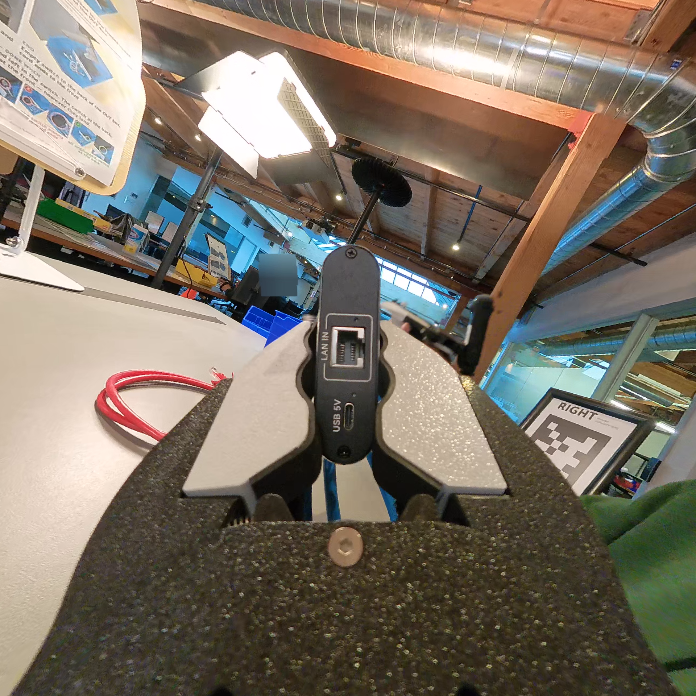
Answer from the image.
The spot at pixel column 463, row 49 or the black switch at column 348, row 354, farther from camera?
The spot at pixel column 463, row 49
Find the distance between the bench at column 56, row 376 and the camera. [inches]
9.0 inches
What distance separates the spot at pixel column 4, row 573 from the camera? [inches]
4.3 inches
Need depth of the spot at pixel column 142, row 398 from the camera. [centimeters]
26.1 centimeters
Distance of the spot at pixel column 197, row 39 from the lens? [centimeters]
295.4 centimeters
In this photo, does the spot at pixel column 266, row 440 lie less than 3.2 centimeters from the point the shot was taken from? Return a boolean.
False
